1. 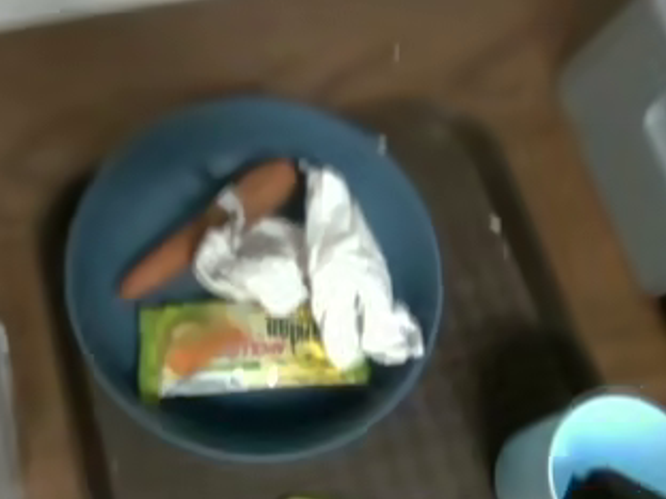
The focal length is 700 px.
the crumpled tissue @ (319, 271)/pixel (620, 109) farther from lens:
pixel (620, 109)
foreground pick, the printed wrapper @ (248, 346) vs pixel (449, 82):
the printed wrapper @ (248, 346)
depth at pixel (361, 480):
391 millimeters
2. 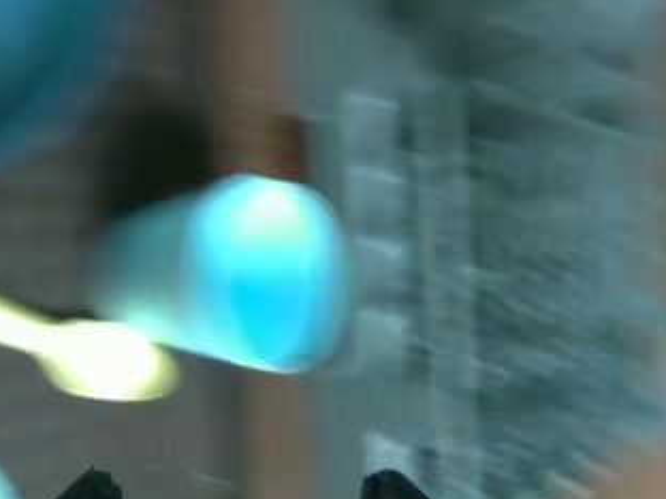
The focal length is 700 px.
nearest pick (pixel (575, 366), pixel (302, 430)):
pixel (302, 430)
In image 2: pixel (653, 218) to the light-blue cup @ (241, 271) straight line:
650 millimeters
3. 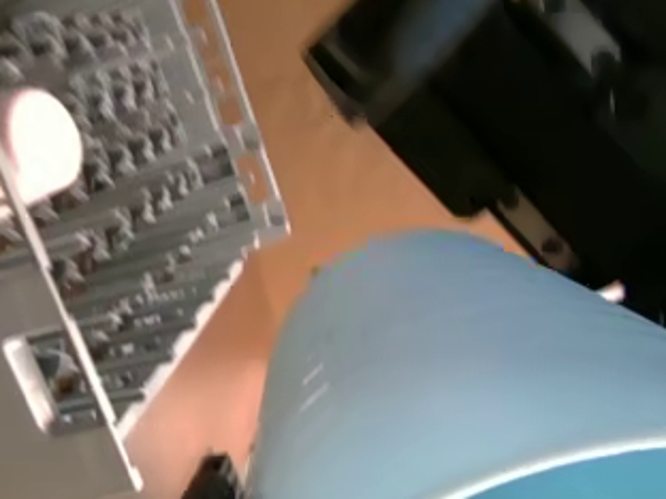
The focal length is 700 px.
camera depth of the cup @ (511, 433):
63 millimeters
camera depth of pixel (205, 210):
704 millimeters
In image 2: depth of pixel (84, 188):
306 millimeters
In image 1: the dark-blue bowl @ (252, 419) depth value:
384 millimeters
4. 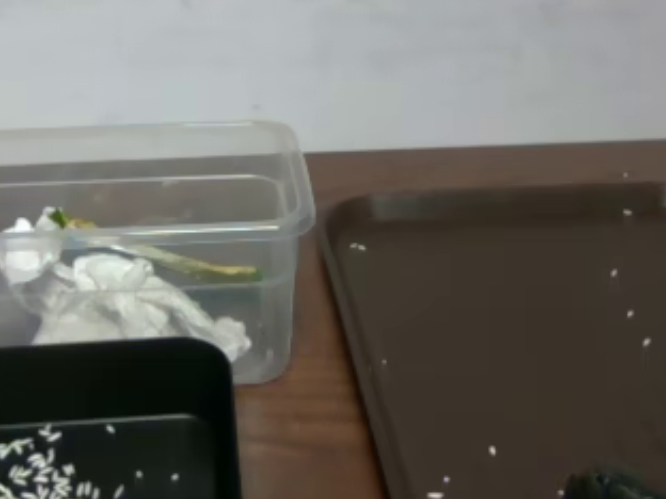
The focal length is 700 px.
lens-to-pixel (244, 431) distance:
328 millimeters
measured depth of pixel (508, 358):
380 millimeters
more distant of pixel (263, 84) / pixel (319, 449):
pixel (263, 84)
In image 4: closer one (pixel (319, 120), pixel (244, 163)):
pixel (244, 163)
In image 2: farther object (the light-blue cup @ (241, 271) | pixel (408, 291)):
pixel (408, 291)
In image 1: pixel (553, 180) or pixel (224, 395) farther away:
pixel (553, 180)
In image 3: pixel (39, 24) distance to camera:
538 millimeters
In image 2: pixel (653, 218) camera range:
828 millimeters
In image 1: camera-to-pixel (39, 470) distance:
358 millimeters
